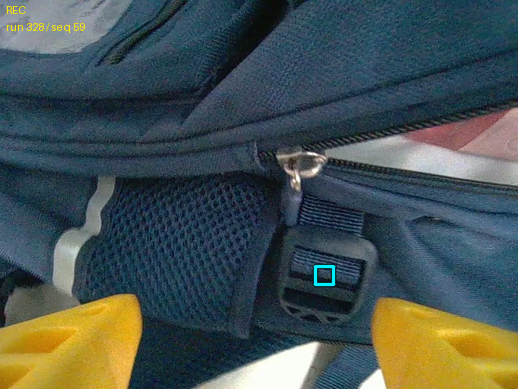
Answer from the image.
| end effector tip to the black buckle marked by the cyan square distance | 0.027 m |
